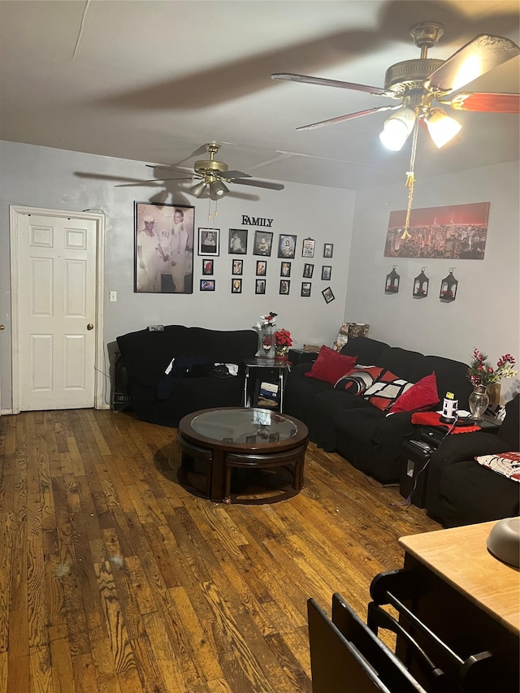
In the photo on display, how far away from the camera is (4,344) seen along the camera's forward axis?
4.94 m

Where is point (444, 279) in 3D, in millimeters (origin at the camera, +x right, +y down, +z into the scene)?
(1748, -641, 4781)

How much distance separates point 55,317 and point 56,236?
0.81m

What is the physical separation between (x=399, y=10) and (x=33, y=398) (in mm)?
4735

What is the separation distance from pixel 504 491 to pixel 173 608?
6.43 feet

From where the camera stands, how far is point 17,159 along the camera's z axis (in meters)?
4.70

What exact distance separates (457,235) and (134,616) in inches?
158

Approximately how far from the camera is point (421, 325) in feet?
16.7

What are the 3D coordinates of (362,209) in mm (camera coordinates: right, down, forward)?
(1232, -1646, 6035)

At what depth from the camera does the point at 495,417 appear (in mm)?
4023

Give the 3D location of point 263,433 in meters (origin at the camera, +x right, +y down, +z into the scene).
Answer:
(0.03, 0.64, 3.71)

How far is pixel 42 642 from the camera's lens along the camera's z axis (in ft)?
7.13

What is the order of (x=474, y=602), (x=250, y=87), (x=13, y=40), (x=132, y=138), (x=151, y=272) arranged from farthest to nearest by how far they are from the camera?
(x=151, y=272) → (x=132, y=138) → (x=250, y=87) → (x=13, y=40) → (x=474, y=602)

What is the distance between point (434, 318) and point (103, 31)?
12.5 ft

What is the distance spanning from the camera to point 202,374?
512cm

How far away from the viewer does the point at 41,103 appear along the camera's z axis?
3293 mm

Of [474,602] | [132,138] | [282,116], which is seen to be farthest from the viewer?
[132,138]

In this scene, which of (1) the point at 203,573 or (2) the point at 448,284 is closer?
(1) the point at 203,573

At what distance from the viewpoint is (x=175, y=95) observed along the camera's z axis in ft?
9.61

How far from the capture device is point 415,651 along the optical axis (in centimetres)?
146

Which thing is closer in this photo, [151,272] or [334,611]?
[334,611]

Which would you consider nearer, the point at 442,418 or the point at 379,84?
the point at 379,84

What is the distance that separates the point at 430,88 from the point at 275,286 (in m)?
4.21
